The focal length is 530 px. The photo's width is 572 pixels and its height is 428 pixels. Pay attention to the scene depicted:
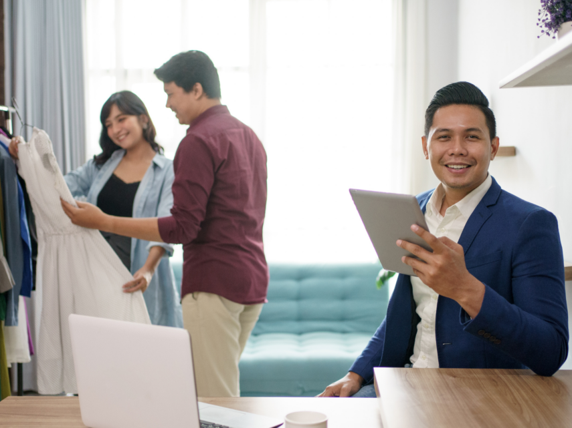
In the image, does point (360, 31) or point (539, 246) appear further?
point (360, 31)

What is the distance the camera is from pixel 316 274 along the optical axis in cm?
336

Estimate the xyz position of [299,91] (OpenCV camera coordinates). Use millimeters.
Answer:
(90, -825, 3601)

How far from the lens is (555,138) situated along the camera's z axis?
5.97ft

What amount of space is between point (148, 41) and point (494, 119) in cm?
288

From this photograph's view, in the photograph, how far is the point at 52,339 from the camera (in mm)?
1919

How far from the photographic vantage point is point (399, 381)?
104 centimetres

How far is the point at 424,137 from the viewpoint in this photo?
1.44 metres

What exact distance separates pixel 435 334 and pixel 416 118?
8.02 ft

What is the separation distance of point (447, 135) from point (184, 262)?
3.31ft

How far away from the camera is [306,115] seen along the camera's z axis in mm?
3600

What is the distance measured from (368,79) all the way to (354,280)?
1338 millimetres

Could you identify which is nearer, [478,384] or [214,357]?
[478,384]

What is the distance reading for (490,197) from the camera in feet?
4.16

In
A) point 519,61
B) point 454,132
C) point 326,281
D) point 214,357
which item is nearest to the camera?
point 454,132

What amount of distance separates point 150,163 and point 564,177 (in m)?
1.69

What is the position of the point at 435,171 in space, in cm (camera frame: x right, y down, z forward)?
(38, -11, 135)

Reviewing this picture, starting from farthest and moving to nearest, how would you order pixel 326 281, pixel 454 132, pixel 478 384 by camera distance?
1. pixel 326 281
2. pixel 454 132
3. pixel 478 384

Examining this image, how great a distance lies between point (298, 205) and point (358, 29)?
4.07ft

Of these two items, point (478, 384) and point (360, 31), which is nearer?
point (478, 384)

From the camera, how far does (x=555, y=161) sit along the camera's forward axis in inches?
71.7

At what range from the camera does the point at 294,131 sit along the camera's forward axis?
11.8 ft

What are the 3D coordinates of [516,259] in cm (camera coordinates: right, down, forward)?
(51, 10, 118)
